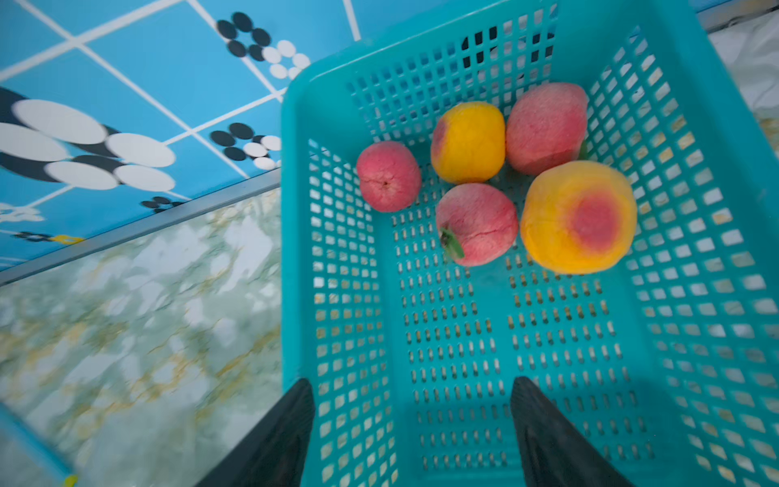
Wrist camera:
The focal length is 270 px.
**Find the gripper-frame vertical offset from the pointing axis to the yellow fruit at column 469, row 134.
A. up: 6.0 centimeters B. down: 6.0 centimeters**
A.

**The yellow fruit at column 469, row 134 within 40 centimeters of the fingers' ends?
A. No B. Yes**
B.

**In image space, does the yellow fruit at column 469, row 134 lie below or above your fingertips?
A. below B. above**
B.

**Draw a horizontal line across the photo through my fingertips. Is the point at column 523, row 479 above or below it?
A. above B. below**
B.

